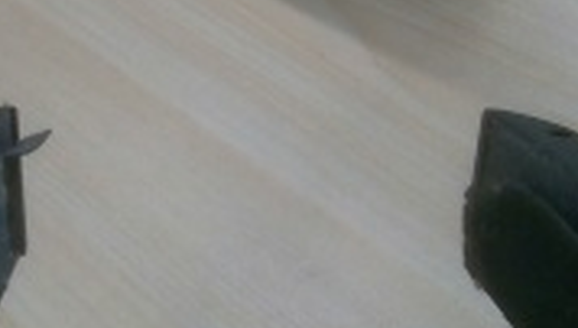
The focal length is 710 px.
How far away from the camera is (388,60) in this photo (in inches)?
9.34

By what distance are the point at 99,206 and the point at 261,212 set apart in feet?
0.162

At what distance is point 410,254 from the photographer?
0.200 meters

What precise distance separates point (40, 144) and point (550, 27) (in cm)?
17.1

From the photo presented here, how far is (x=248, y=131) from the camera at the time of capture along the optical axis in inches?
8.80

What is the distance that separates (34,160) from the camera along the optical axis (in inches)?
8.67

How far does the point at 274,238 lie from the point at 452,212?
0.050m

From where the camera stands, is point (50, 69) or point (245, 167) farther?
point (50, 69)

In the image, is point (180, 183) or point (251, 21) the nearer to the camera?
point (180, 183)

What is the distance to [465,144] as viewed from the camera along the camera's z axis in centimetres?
21.9

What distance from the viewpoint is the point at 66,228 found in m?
0.207

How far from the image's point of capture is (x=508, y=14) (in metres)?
0.246

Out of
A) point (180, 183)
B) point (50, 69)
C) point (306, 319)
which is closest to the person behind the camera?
point (306, 319)

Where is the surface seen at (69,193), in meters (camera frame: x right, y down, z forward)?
(-0.068, 0.009, 0.213)

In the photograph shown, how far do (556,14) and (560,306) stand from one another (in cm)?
18.2

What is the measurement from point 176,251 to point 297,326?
40 mm

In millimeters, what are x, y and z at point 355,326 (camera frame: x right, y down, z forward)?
(16, 41, 189)

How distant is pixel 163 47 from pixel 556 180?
7.10 inches

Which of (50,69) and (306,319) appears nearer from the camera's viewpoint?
(306,319)

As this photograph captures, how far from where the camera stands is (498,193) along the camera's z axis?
3.78 inches

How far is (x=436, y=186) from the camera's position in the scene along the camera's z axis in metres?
0.211

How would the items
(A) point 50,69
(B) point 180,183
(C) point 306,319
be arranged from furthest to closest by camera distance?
(A) point 50,69 > (B) point 180,183 > (C) point 306,319

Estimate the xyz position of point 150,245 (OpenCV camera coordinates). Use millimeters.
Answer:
(-40, 23, 203)
